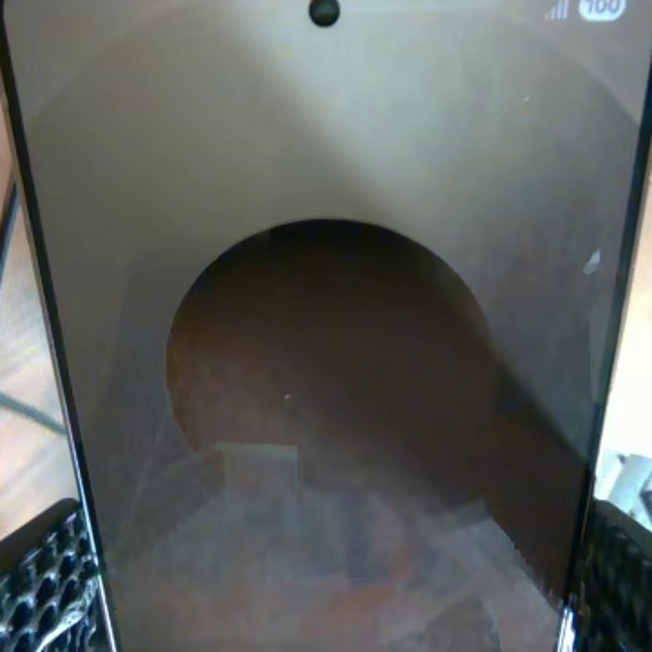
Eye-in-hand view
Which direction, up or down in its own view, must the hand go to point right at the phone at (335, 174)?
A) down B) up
B)

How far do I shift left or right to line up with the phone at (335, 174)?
1 millimeter right

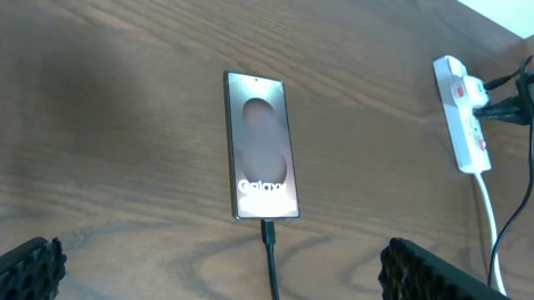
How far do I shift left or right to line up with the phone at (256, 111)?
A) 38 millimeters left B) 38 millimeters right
B)

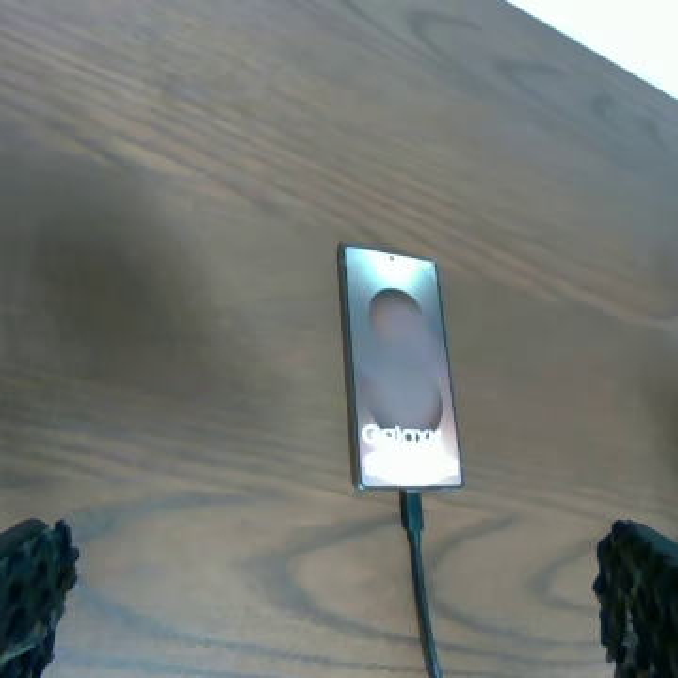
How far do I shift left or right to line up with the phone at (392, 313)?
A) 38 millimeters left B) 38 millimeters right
B)

